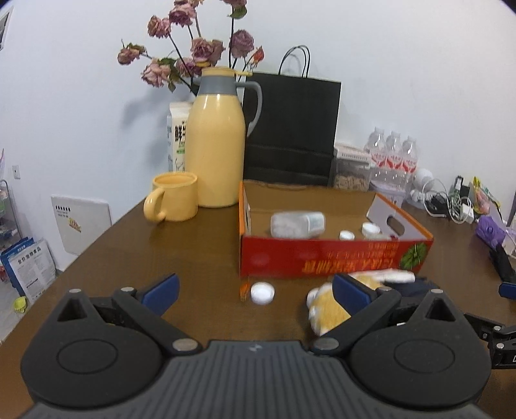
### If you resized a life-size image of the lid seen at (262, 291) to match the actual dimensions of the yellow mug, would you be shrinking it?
No.

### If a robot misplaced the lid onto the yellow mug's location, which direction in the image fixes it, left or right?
Right.

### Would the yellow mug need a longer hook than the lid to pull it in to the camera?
Yes.

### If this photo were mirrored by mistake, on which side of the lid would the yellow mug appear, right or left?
Right.

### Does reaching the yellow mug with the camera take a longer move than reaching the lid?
Yes.

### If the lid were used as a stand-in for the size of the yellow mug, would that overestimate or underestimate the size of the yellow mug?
Underestimate.

